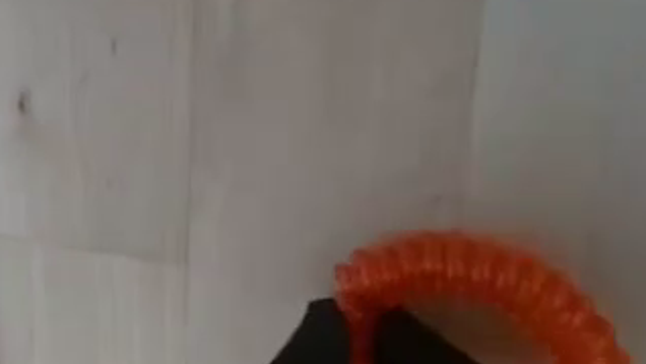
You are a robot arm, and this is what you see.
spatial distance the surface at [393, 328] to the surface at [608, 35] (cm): 4.9
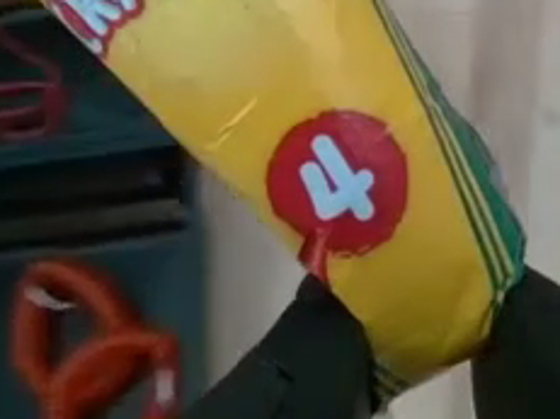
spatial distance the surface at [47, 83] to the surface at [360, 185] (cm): 28.4
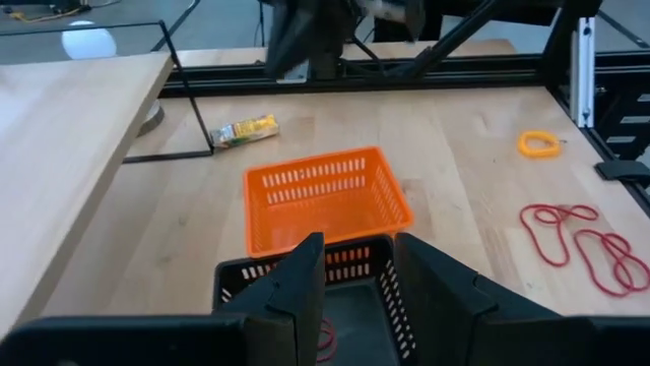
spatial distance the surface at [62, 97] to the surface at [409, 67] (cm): 45.7
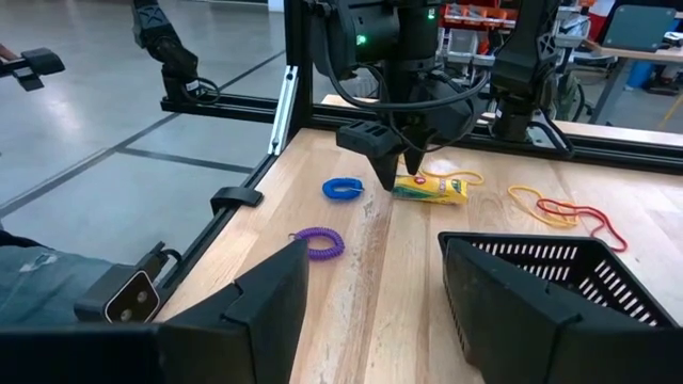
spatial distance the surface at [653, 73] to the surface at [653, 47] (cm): 247.1
